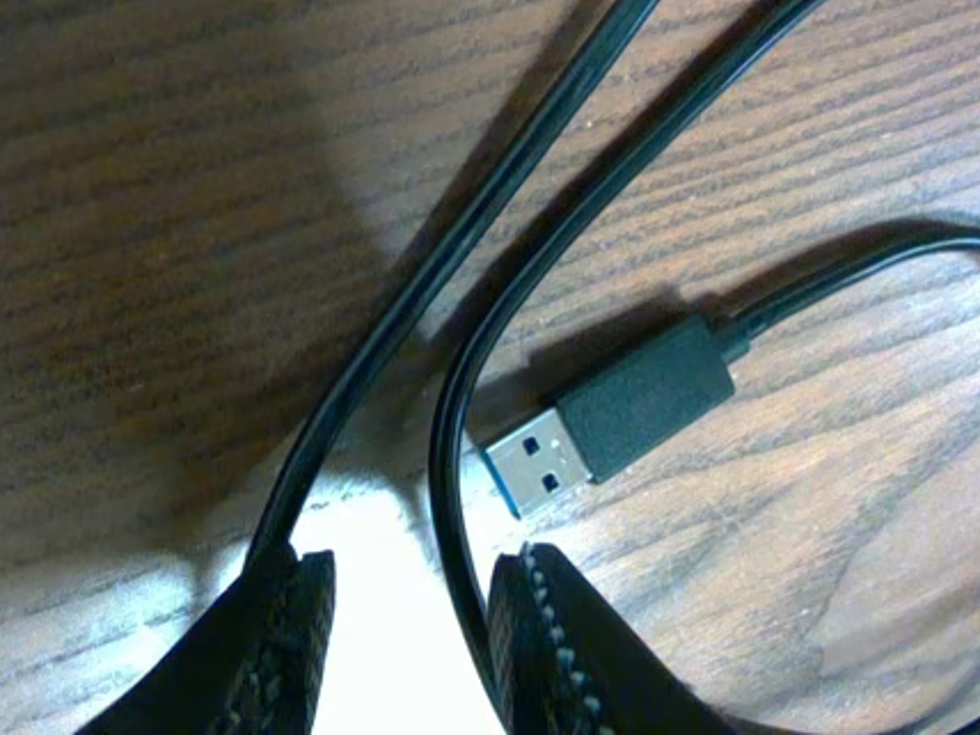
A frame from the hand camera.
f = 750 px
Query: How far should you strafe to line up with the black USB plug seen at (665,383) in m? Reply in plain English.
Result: Should be 0.039 m to the right.
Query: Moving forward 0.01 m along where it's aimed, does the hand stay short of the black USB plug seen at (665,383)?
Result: Yes.
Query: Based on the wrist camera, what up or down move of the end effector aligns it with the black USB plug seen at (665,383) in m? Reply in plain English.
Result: That's 0.015 m up, gripper frame.
